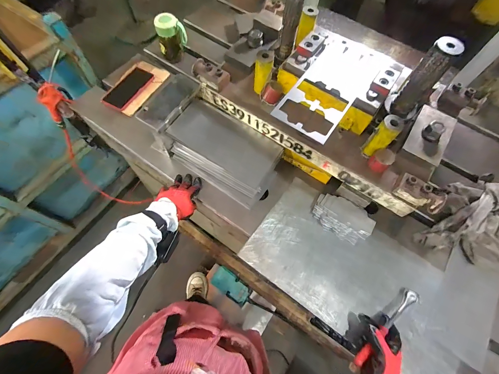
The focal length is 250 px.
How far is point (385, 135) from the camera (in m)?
0.512
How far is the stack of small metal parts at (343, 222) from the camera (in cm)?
61.5
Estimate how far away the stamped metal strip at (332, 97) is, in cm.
53.7
